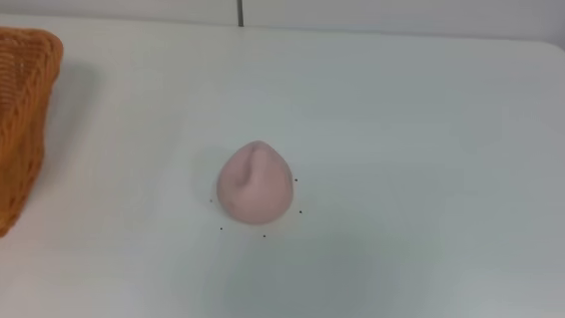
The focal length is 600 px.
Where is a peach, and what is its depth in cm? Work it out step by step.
Location: (255, 183)
Endpoints: (228, 214), (282, 160)
Apparent span = sqrt((282 - 228)^2 + (214 - 160)^2) = 76 px
True span: about 6.1 cm
Depth = focal length * true span / apparent span = 600 * 6.1 / 76 = 48.2 cm
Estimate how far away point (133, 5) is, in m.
0.673
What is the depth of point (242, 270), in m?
0.450
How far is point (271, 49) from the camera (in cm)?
64.8
